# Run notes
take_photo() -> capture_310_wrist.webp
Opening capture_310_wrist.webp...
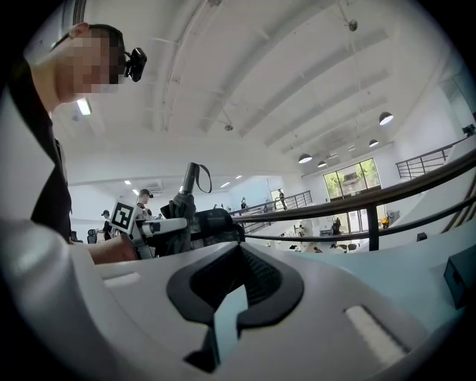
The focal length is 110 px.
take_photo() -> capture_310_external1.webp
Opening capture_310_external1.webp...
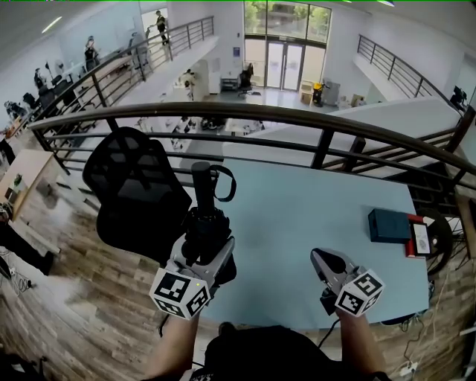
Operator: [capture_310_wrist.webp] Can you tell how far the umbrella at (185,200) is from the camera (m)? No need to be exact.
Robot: ~0.3 m
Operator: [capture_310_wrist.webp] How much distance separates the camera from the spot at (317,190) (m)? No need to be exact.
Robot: ~6.0 m
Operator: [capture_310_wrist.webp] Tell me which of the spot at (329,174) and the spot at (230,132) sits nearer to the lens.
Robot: the spot at (230,132)
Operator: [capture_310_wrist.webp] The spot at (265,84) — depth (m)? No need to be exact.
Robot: ~2.2 m
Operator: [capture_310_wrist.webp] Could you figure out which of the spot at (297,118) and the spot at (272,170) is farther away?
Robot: the spot at (272,170)
